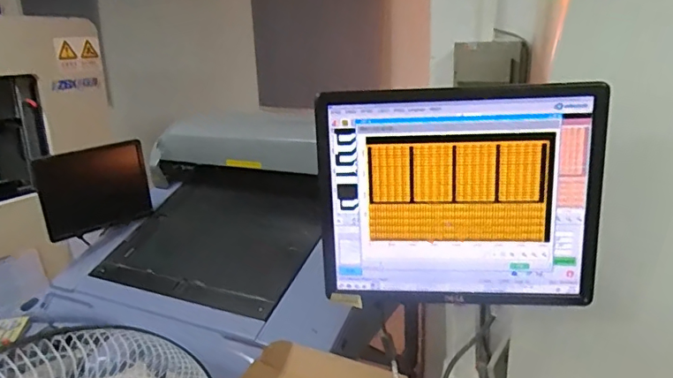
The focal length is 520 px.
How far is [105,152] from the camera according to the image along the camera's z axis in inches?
76.35

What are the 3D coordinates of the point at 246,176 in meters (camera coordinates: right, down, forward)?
(-0.377, -0.054, 2.172)

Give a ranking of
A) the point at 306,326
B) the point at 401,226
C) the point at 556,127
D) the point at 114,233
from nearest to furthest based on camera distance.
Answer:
1. the point at 556,127
2. the point at 401,226
3. the point at 306,326
4. the point at 114,233

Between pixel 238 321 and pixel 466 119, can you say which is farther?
pixel 238 321

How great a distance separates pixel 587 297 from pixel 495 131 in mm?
264

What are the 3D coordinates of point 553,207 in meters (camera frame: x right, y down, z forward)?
(0.287, 0.025, 0.684)

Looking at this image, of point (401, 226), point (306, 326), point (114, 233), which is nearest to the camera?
point (401, 226)

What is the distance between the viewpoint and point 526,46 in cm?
155.4

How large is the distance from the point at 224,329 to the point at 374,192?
2.930ft

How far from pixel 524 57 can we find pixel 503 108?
39.79 inches

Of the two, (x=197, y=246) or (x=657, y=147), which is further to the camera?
(x=197, y=246)

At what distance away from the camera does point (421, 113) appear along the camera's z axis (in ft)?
2.219

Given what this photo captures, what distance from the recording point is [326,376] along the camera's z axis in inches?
49.47

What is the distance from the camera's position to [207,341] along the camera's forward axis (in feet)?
4.616

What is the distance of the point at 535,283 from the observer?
0.713 metres

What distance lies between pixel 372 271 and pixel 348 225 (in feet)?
0.248

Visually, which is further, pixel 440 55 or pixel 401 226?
pixel 440 55

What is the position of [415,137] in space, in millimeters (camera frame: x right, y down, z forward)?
(105, -69, 687)

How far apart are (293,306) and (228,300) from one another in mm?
211

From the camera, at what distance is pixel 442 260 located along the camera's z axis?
2.388ft

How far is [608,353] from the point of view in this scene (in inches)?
32.79

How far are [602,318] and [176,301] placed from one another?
1189mm

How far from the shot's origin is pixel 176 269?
5.531 ft
